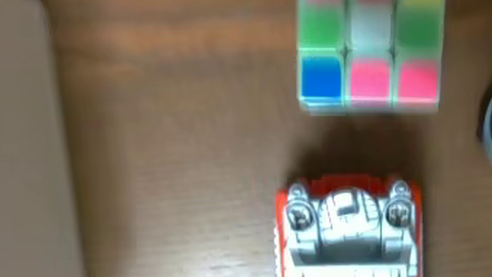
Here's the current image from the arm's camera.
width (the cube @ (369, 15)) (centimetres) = 1.6
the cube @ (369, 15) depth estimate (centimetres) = 17.5
